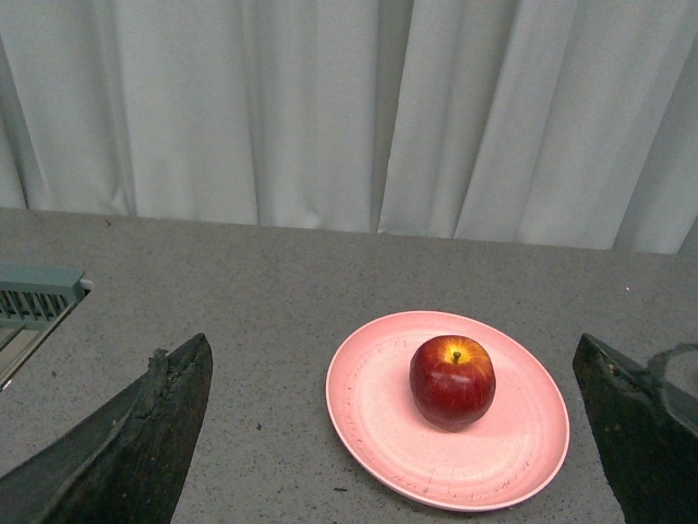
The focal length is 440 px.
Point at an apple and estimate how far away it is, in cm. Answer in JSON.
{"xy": [453, 381], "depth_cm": 36.7}
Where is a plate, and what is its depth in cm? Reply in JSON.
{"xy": [372, 420], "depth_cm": 40.5}
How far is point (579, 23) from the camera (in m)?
0.545
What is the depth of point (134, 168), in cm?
68.4
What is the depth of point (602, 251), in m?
0.722
